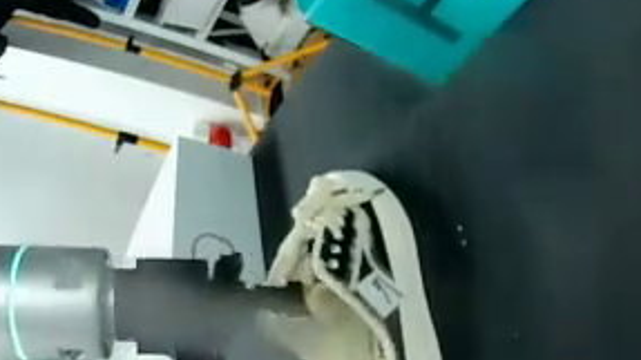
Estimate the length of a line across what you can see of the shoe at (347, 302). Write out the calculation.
Real size ≈ 13.9 cm
Edge pixels: (266, 321), (423, 286)
Size in the image = √((423 - 266)² + (321 - 286)²) = 161 px
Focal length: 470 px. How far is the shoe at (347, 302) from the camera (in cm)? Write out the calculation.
Depth = focal length · real size / size in the image = 470 · 13.9 / 161 = 40.6 cm
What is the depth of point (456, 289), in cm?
36.7
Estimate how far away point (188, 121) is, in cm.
253.0
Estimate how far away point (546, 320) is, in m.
0.288
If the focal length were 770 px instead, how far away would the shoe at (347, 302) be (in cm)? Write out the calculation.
Depth = focal length · real size / size in the image = 770 · 13.9 / 161 = 66.5 cm
